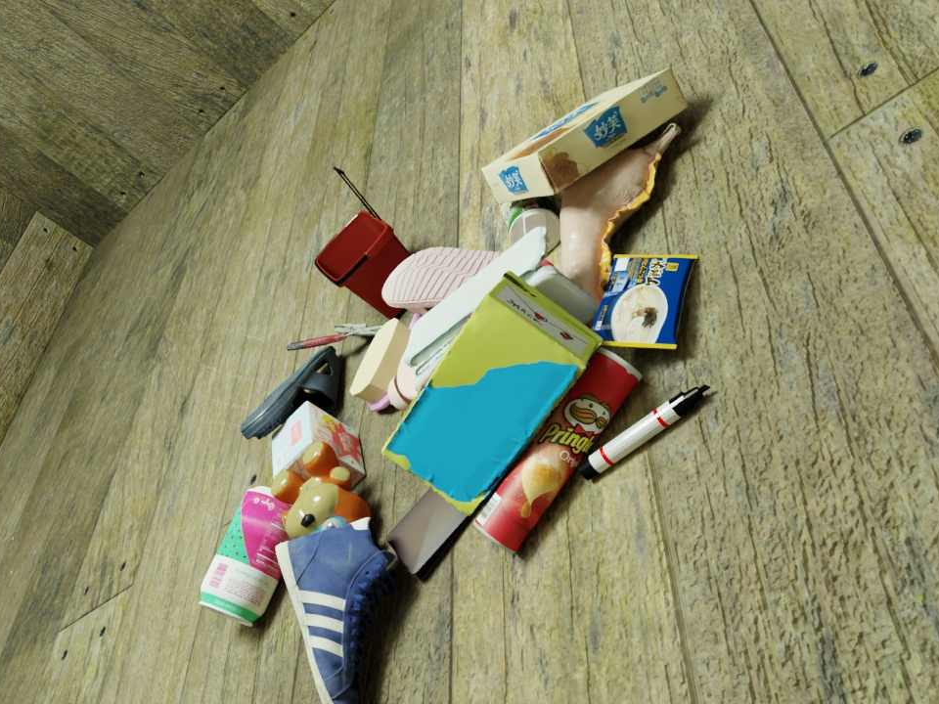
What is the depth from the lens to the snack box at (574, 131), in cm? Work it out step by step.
Edges: (494, 197), (677, 81)
Real size across the view: about 26.0 cm
Apparent size = sqrt((677 - 494)^2 + (197 - 81)^2) = 217 px
Focal length: about 900 px
Distance from the camera = focal length * real size / apparent size = 900 * 26.0 / 217 = 107.8 cm
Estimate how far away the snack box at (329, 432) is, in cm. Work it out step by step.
Edges: (271, 444), (361, 444)
Real size across the view: about 11.9 cm
Apparent size = 361 - 271 = 90 px
Distance from the camera = focal length * real size / apparent size = 900 * 11.9 / 90 = 119.0 cm
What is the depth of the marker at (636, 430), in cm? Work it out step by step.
Edges: (580, 474), (709, 385)
Real size across the view: about 14.6 cm
Apparent size = sqrt((709 - 580)^2 + (474 - 385)^2) = 157 px
Distance from the camera = focal length * real size / apparent size = 900 * 14.6 / 157 = 83.7 cm
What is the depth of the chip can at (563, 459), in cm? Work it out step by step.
Edges: (621, 358), (492, 540)
Real size across the view: about 21.9 cm
Apparent size = sqrt((621 - 492)^2 + (540 - 358)^2) = 223 px
Distance from the camera = focal length * real size / apparent size = 900 * 21.9 / 223 = 88.4 cm
